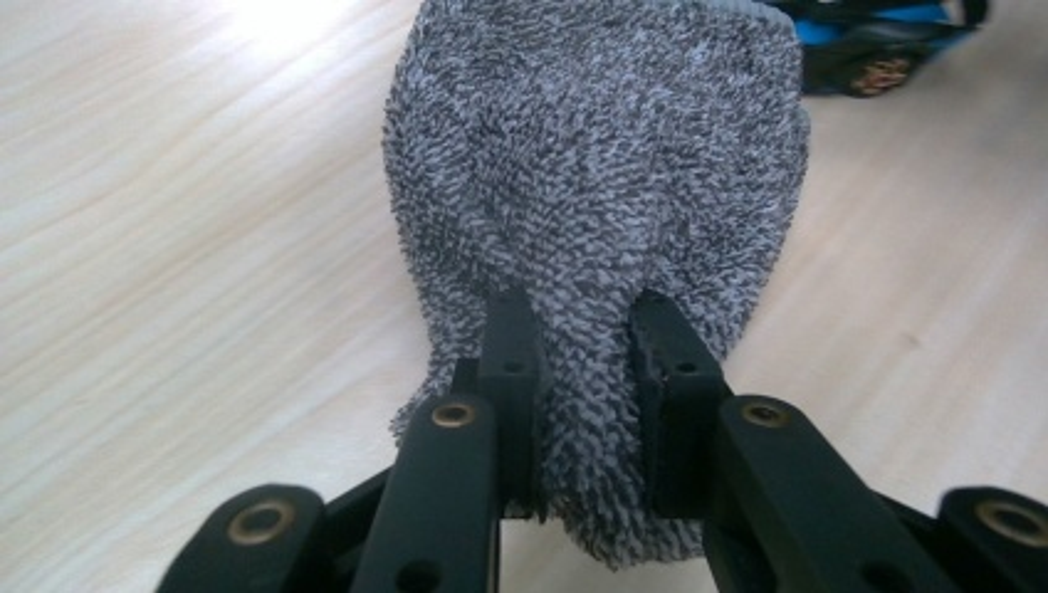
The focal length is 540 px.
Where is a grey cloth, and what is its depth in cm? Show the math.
Pixel: (599, 119)
Edge pixels: (416, 284), (764, 284)
Size in the image = 764 - 416 = 348 px
True size ~ 7.2 cm
Distance = focal length * true size / size in the image = 540 * 7.2 / 348 = 11.2 cm
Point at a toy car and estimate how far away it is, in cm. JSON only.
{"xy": [871, 40], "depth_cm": 18.4}
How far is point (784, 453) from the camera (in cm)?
6.2
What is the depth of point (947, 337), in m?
0.171
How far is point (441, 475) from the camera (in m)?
0.060
